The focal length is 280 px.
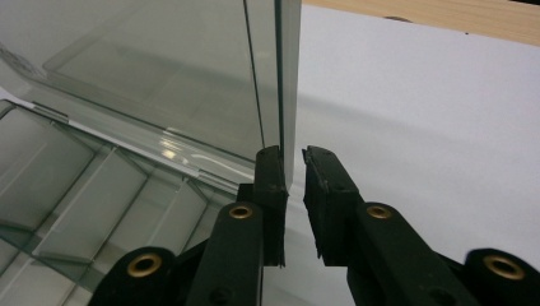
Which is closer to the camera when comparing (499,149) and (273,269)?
(273,269)

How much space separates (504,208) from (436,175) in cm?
4.0

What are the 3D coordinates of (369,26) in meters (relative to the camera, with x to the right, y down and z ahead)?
(0.089, -0.112, 0.245)

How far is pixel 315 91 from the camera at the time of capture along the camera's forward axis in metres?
0.215

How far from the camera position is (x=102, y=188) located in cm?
15.4

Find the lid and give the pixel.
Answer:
[159,70]

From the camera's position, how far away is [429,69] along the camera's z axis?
216 mm

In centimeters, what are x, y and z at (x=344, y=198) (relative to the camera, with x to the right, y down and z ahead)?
(2.0, 1.2, 7.3)

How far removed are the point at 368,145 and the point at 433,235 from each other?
0.217 ft

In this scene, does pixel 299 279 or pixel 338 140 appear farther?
pixel 338 140

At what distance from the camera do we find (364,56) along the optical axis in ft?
0.748

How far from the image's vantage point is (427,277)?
49 mm

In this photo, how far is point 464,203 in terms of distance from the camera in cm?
16.6

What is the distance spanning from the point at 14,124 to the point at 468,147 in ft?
1.000

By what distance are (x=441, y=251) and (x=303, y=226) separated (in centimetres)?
7.8

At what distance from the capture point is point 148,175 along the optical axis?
0.187 metres

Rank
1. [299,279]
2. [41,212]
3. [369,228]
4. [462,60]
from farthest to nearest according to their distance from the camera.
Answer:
[462,60] → [41,212] → [299,279] → [369,228]

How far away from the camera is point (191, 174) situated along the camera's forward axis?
0.471ft
